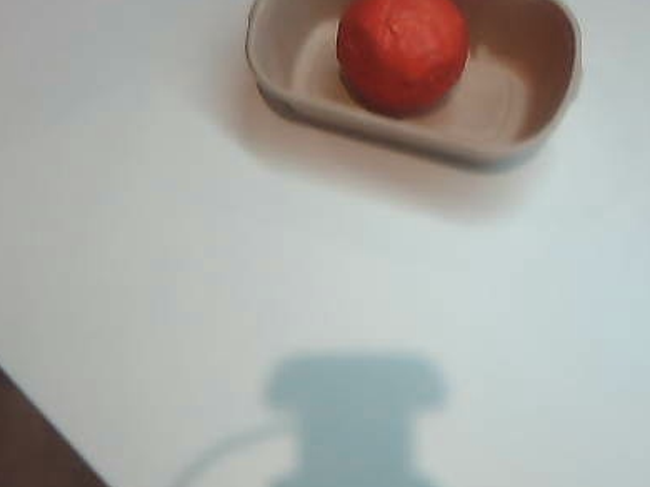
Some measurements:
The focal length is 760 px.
Say the depth of the paper lunchbox at [537, 117]. I need it in millimeters.

448 millimetres.

what depth is the point at [137, 150] at
I need it in millimeters.

479 millimetres.

How much distance lies between the paper lunchbox at [537, 117] and the point at [562, 69], point to point, in millimeters?

30 millimetres.

I'd like to know the distance between the point at [137, 150] and the point at [345, 437]. I need it in millimeters.

219 millimetres.

What's the distance to the point at [225, 284] from the camera position, in millimeters?

442 millimetres.

Depth estimate for the point at [562, 69], please. I need it in millimeters.

437 millimetres.

Report the depth value at the point at [345, 437]. I need it in millimeters.

405 millimetres.

